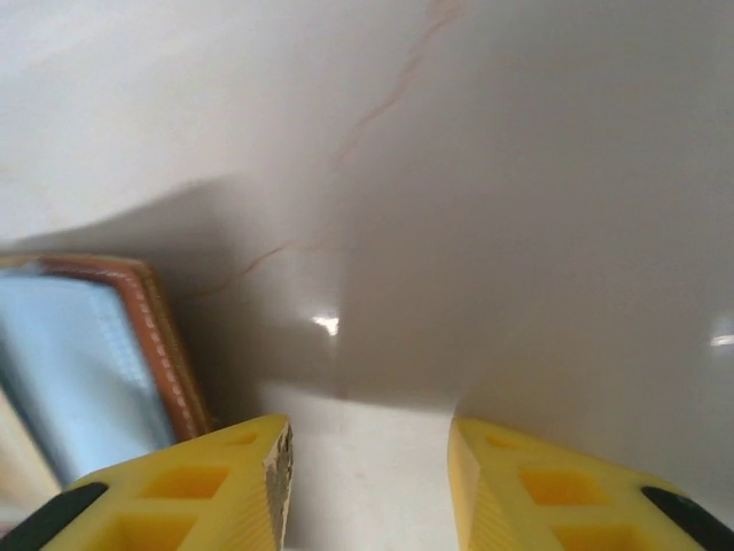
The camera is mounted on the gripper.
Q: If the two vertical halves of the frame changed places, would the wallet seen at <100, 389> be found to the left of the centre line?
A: no
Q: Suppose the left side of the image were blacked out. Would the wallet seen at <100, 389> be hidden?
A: yes
